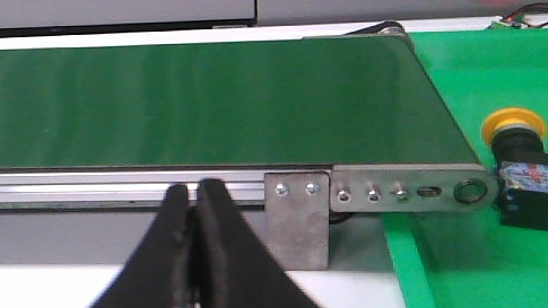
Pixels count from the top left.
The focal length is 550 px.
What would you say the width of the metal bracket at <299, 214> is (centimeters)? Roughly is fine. The metal bracket at <299, 214>: about 3 centimeters.
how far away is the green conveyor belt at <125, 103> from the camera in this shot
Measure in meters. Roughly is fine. Roughly 0.35 meters.
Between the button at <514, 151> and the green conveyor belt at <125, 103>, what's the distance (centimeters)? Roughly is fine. My estimate is 24 centimeters.
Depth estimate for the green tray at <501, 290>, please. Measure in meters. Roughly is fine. It's 0.28 meters away.
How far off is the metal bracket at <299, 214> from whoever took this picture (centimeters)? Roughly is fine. I'd say 29 centimeters.
